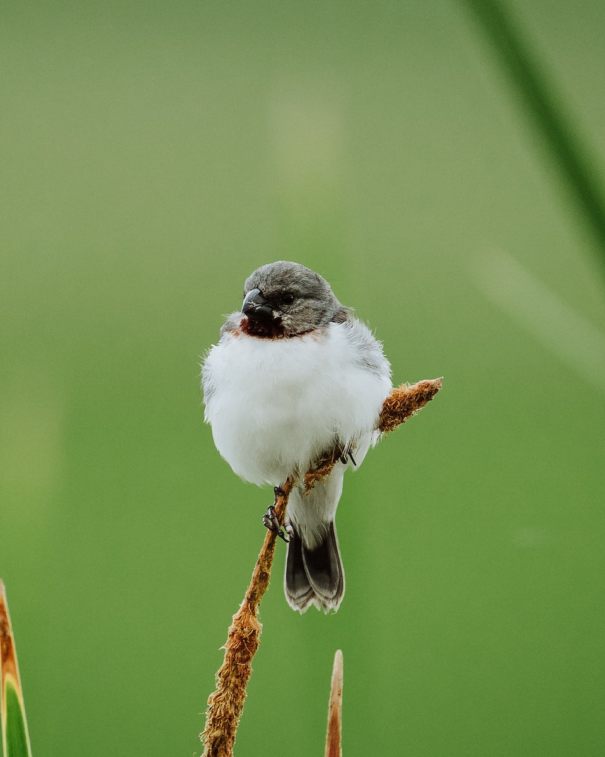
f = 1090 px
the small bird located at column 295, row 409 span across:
4.8 cm
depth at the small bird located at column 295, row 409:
28.4 cm
